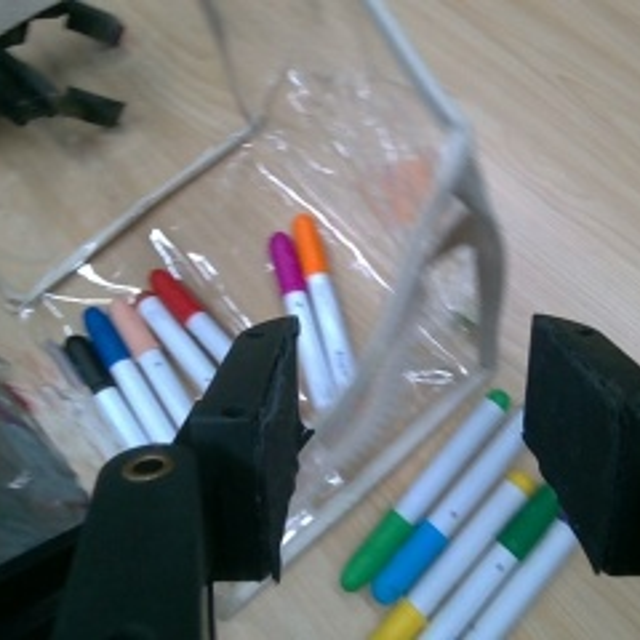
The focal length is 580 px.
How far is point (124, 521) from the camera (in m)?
0.06
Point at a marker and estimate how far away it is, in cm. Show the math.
Location: (390, 534)
Opposite edges: (345, 588), (506, 392)
Span in pixels = sqrt((506 - 345)**2 + (588 - 392)**2) = 254 px
Actual span ~ 13.5 cm
Depth = focal length * actual span / span in pixels = 580 * 13.5 / 254 = 30.8 cm
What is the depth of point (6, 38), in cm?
38.1
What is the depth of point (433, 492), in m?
0.31
